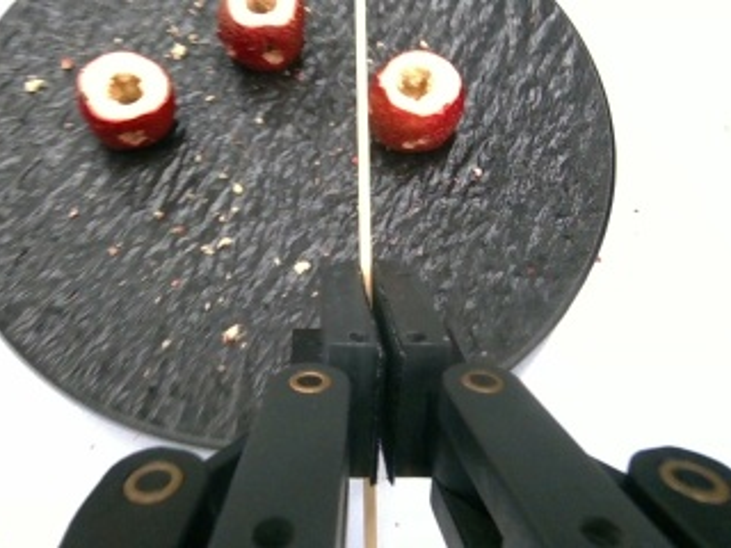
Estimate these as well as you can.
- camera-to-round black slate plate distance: 15.2 centimetres.
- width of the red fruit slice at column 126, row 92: 2.8 centimetres.
